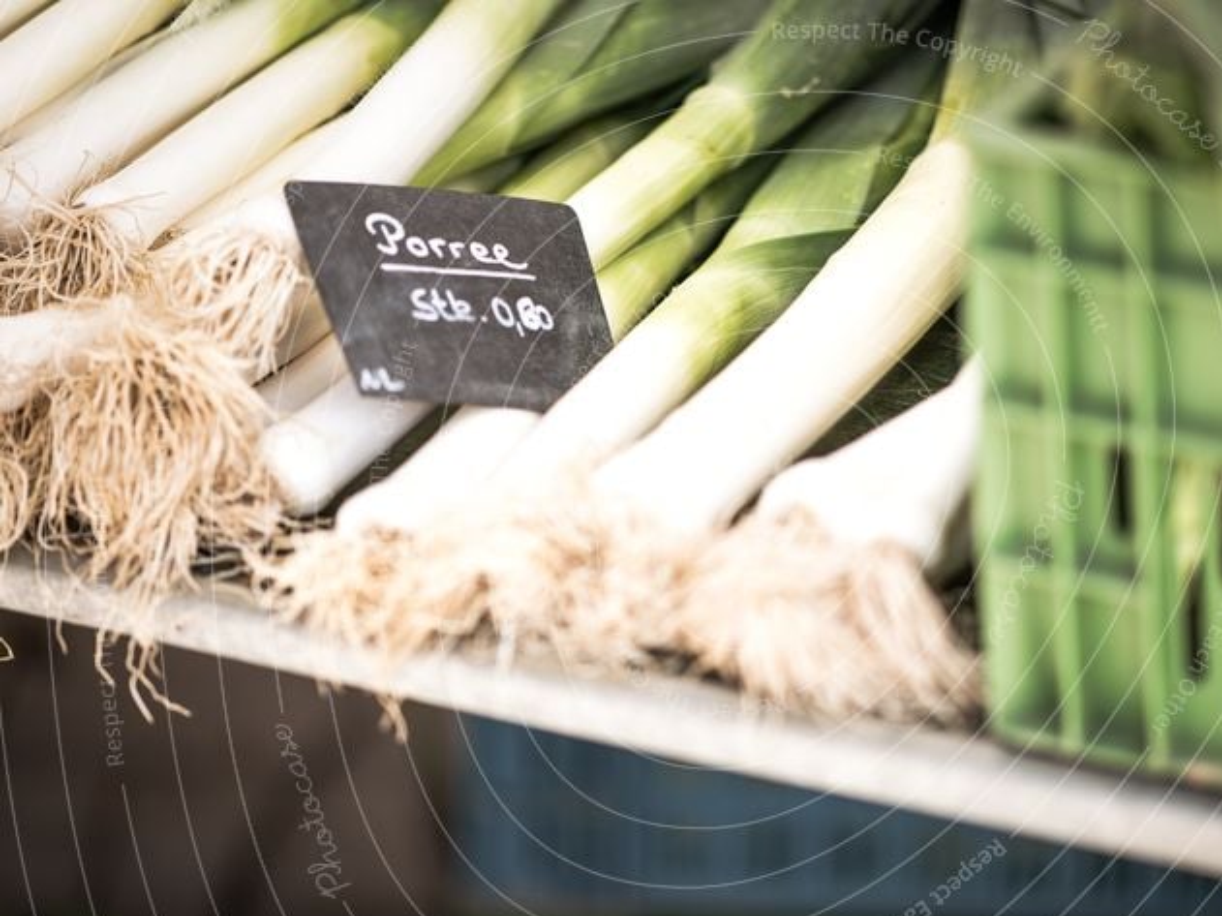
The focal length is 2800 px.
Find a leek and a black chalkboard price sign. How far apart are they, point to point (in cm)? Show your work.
Leek: pixel (587, 411), depth ≈ 89.4 cm
Black chalkboard price sign: pixel (452, 293), depth ≈ 90.1 cm
Offset across the image ≈ 5.9 cm
Depth offset = 90.1 − 89.4 = 0.7 cm
Distance = √(offset across the image² + depth offset²) = √(5.9² + 0.7²) = 5.9 cm
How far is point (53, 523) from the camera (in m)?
0.895
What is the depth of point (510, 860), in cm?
93.1
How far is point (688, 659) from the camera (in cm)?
87.3
